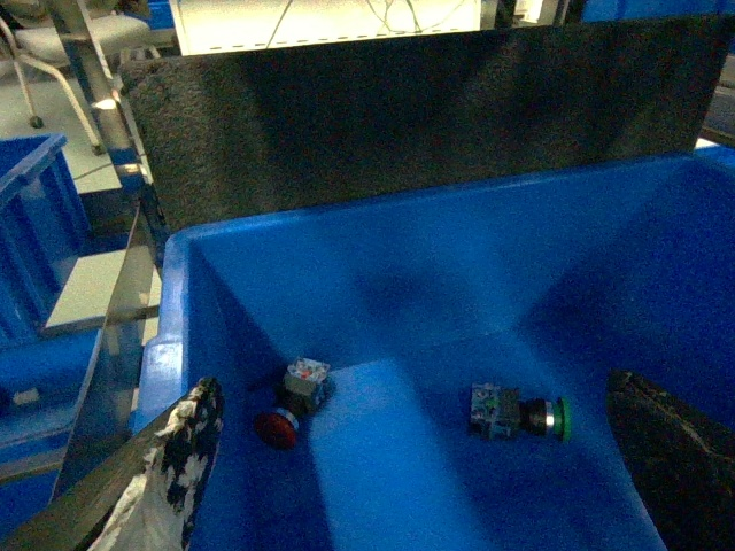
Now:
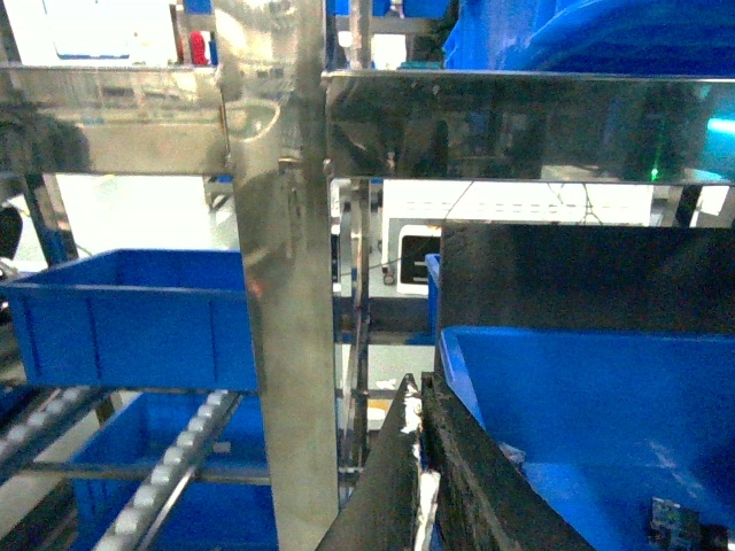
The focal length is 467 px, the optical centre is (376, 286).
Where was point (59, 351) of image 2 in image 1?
out of view
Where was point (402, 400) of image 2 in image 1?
on the gripper
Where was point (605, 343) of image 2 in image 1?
[404, 211]
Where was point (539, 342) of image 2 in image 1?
[316, 226]
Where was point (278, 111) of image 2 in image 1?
out of view
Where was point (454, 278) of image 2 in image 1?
[166, 153]
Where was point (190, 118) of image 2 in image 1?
out of view
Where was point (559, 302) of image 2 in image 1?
[336, 164]
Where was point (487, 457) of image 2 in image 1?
on the gripper
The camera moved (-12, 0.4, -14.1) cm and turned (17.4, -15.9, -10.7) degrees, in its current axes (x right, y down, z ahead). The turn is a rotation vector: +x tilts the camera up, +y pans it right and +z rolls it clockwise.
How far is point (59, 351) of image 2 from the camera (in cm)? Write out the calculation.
Match in image 1: out of view, so can't triangulate
Estimated depth ≈ 71.2 cm
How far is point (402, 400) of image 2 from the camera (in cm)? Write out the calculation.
Match in image 1: it moves with the camera, so can't triangulate
Estimated depth ≈ 9.1 cm
